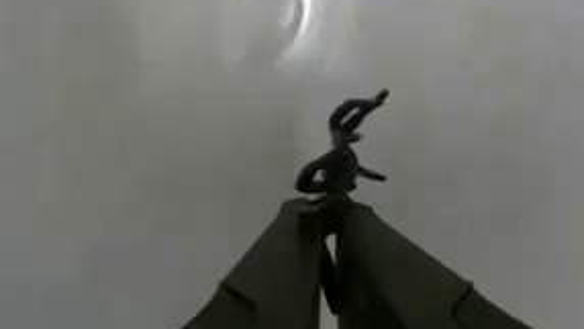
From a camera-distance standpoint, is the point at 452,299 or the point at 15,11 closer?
the point at 452,299

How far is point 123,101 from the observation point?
0.12m

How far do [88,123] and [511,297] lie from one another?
92 millimetres

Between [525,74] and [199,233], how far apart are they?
0.07 m

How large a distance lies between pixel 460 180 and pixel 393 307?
66mm

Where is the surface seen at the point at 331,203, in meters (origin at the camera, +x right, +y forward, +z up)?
(0.006, 0.110, -0.006)

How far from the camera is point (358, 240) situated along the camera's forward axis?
9.1cm

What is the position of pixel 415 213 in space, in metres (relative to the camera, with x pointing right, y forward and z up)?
(0.024, 0.132, -0.009)

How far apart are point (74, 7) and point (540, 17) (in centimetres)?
8.8

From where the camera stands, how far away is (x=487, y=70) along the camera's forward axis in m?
0.13

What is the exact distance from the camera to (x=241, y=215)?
0.409 feet

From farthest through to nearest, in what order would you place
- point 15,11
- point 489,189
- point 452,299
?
point 489,189, point 15,11, point 452,299

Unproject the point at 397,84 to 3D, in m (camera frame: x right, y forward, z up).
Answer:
(0.020, 0.126, 0.015)

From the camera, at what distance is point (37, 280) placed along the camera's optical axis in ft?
0.39

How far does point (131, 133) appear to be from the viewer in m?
0.12

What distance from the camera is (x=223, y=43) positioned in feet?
0.39

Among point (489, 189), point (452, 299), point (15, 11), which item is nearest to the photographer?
point (452, 299)

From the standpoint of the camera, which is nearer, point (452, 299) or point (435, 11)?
point (452, 299)

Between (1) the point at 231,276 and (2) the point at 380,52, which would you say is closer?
(1) the point at 231,276

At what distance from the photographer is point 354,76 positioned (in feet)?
0.41

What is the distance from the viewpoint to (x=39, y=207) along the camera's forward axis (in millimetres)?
116

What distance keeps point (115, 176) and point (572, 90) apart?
0.09m

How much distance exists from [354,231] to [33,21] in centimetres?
6.4
